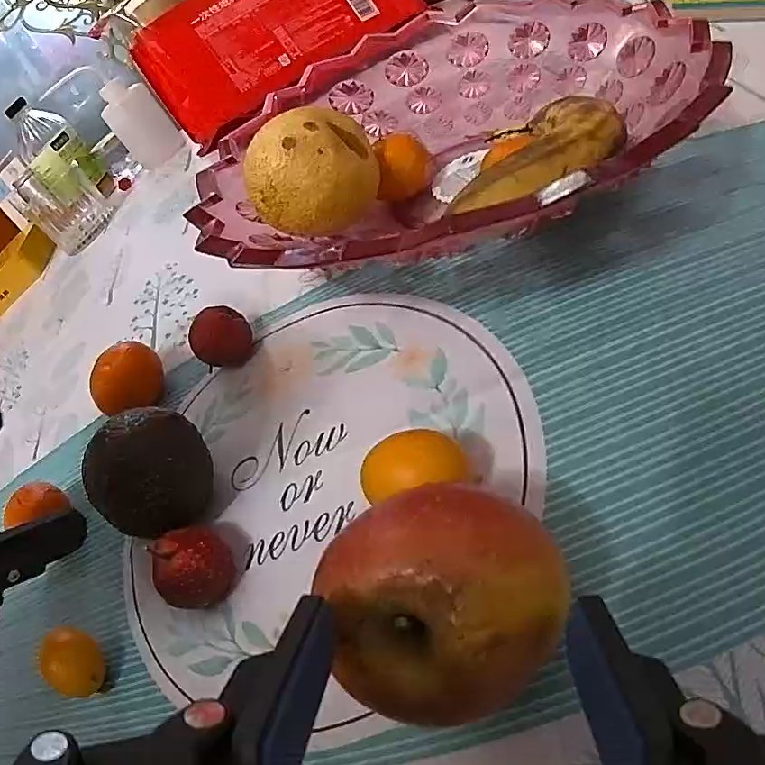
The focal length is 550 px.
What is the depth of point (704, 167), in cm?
22.9
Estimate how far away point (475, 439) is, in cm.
20.0
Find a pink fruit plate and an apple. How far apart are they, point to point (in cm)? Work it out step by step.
Pink fruit plate: pixel (465, 73), depth ≈ 29.4 cm
Apple: pixel (445, 585), depth ≈ 11.9 cm
Gap across the image ≈ 28.1 cm
Depth gap = 29.4 - 11.9 = 17.5 cm
Total distance = √(gap across the image² + depth gap²) = √(28.1² + 17.5²) = 33.1 cm
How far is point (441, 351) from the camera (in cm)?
22.5
